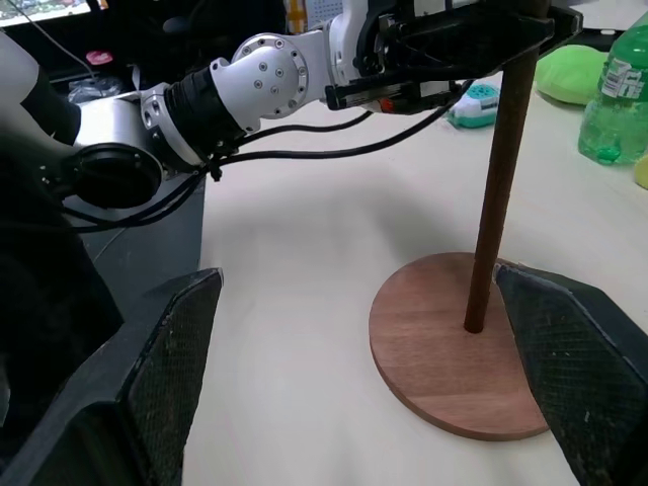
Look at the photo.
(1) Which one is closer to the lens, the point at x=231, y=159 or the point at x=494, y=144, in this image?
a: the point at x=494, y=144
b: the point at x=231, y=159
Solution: a
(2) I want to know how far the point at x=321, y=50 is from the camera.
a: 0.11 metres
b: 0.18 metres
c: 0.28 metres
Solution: c
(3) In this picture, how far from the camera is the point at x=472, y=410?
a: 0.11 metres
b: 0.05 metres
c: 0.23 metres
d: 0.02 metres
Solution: c
